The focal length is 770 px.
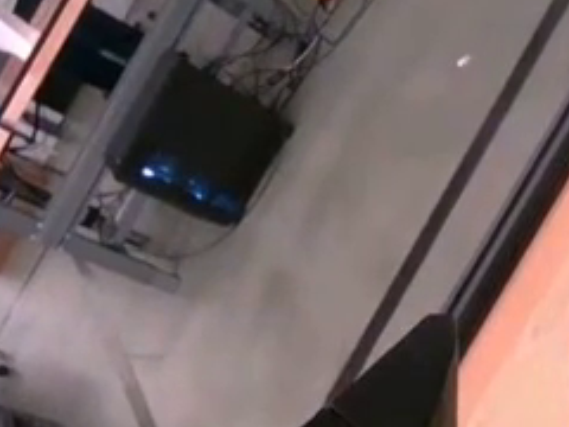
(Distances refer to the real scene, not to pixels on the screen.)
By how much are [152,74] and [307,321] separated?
3.838 ft

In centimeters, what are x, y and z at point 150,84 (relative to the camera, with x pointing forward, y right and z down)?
(293.1, -46.5, -46.7)

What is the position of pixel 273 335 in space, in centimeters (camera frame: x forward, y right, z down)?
(246.7, -2.3, 38.5)

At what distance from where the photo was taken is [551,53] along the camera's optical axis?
1.90 m

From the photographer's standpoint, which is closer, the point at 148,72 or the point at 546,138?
the point at 546,138

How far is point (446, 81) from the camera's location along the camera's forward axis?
2.25 meters

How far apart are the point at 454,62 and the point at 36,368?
295.5 cm

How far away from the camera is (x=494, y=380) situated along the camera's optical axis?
0.44 m

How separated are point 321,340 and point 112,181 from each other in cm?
133.2

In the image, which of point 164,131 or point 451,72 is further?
point 164,131

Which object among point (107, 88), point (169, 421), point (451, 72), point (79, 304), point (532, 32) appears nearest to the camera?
point (532, 32)

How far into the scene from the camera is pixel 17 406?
4.23 meters

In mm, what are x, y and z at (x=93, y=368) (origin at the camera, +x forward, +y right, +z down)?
(3622, -822, 693)

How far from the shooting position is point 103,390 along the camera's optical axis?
135.21 inches

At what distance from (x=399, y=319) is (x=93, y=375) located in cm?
202.1

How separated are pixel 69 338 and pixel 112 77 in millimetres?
1503

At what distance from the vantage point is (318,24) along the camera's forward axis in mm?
3236

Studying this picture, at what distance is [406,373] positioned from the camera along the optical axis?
3.34 inches

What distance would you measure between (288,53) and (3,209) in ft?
4.06

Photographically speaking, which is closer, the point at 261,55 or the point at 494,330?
the point at 494,330

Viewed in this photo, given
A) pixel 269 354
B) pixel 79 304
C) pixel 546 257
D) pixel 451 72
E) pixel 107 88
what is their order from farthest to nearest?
1. pixel 79 304
2. pixel 107 88
3. pixel 269 354
4. pixel 451 72
5. pixel 546 257

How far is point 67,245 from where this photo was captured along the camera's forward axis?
10.404 feet

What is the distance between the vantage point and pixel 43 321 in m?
4.55
